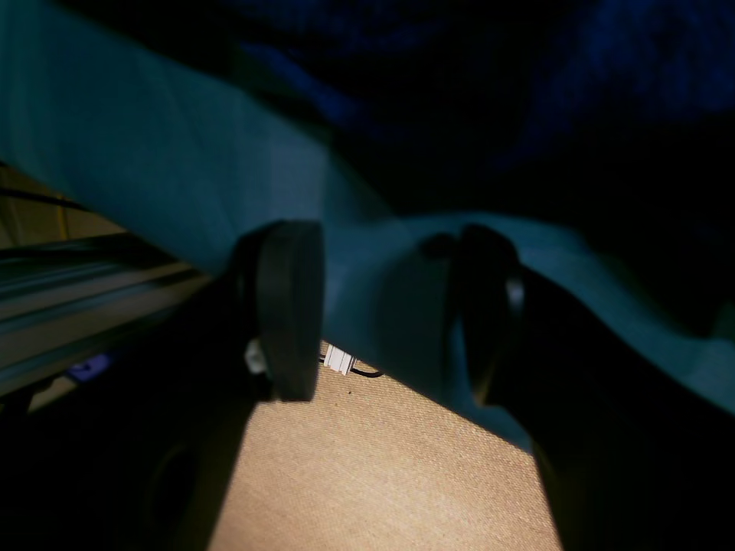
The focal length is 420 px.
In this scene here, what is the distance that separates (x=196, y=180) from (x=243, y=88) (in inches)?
1.32

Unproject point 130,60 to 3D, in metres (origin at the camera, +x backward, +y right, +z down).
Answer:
(-0.139, -0.076, -0.070)

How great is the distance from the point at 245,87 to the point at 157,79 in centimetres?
3.1

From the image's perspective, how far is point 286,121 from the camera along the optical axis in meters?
0.13

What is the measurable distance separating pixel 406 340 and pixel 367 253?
3.0 centimetres

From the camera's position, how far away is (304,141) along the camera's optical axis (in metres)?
0.13

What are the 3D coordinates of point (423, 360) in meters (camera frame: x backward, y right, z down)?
(-0.132, 0.018, 0.027)

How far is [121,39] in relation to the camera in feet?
0.45

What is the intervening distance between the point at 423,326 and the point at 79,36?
147mm

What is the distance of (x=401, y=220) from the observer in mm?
128

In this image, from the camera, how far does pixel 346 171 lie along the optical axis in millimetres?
130

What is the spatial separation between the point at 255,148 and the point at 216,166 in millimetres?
15

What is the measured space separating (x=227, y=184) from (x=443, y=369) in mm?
91

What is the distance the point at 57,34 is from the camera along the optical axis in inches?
5.67

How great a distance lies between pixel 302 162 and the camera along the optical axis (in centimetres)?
13.2

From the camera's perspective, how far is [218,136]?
0.448 ft

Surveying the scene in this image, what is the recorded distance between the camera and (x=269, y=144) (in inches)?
5.26

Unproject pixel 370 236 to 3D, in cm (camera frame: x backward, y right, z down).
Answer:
(-13.1, 0.1, -1.2)
